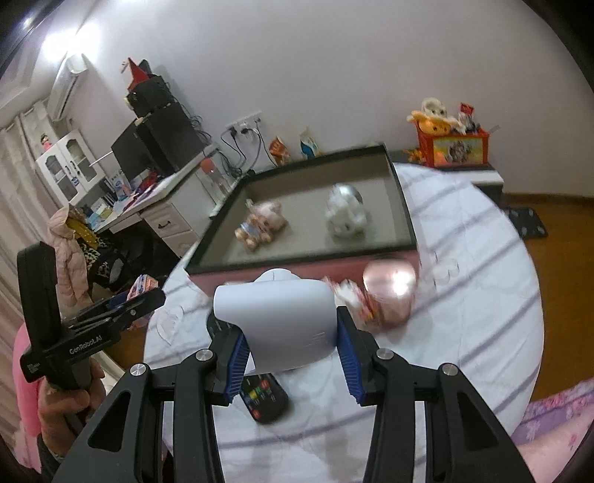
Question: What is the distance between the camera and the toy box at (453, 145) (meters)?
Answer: 0.703

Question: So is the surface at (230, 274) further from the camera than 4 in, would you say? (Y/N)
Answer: Y

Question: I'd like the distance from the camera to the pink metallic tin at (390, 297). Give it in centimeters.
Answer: 16.4

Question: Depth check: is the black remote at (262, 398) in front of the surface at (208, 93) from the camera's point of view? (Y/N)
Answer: Y

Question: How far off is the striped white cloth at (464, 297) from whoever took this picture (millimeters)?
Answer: 173

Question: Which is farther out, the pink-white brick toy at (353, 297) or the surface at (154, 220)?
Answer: surface at (154, 220)

